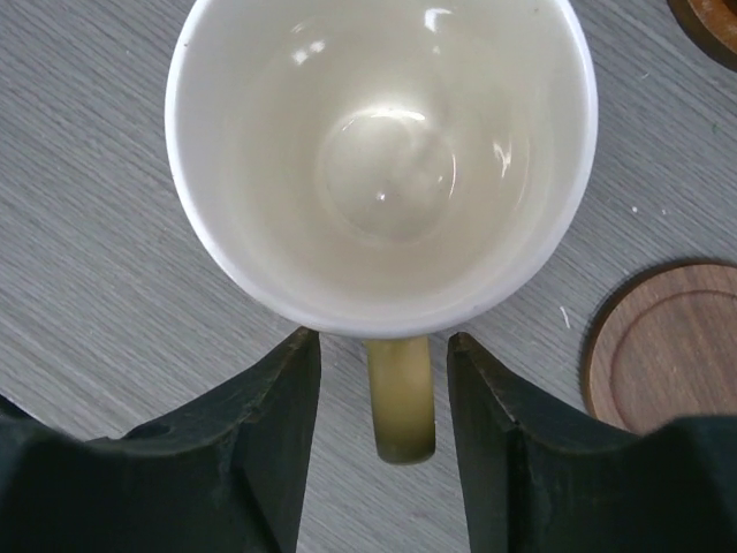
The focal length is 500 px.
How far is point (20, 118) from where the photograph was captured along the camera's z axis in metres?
0.212

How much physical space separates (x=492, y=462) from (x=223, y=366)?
15.5 centimetres

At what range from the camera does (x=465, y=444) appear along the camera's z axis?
4.54 inches

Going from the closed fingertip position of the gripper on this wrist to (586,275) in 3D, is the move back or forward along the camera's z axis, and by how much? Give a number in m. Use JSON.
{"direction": "forward", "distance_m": 0.049}

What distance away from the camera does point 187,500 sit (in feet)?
0.187

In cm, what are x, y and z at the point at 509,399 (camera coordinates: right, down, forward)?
(2.6, 2.2, 9.0)

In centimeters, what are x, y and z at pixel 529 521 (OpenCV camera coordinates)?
(2.1, 3.2, 6.3)

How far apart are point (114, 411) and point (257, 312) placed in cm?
7.9

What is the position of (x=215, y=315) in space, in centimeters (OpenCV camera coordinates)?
(-6.4, 1.6, 21.3)

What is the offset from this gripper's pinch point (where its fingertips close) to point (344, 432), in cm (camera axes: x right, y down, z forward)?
(-1.4, 4.7, 6.5)

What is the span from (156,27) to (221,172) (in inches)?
5.45

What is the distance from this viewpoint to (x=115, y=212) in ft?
0.697

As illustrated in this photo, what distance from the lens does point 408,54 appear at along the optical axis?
0.123 meters

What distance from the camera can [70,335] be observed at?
220mm

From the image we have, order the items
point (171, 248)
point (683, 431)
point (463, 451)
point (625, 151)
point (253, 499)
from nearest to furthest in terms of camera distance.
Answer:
1. point (683, 431)
2. point (253, 499)
3. point (463, 451)
4. point (625, 151)
5. point (171, 248)

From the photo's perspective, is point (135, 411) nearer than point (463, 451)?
No

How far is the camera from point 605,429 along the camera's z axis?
0.077 meters

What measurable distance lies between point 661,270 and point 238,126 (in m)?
0.172

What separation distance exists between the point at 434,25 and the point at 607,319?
0.135m

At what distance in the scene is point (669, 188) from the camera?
0.191 meters

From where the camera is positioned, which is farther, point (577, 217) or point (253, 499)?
point (577, 217)

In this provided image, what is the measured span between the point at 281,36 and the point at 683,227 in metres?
0.170

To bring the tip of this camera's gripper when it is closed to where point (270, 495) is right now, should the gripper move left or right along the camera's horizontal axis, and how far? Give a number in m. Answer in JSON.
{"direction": "left", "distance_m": 0.022}

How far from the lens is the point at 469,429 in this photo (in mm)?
109

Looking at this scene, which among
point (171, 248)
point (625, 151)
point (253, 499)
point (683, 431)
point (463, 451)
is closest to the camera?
point (683, 431)

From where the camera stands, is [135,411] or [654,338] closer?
[654,338]

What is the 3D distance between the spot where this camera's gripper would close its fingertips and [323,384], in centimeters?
7.2
